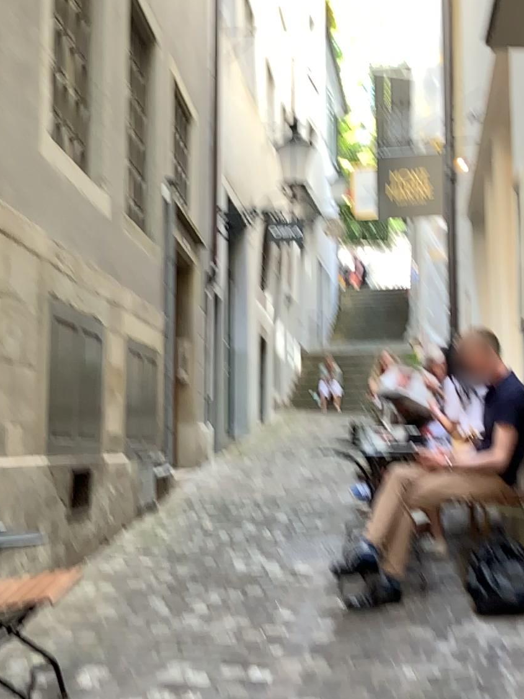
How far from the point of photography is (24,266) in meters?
4.95

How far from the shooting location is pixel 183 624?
4.74 meters

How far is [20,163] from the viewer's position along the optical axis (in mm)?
4890

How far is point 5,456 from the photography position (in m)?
4.69

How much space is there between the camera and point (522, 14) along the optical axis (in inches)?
116

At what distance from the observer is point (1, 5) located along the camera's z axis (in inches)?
182

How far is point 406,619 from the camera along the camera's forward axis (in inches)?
186

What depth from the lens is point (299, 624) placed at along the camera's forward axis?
476cm

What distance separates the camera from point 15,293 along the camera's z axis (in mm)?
4826
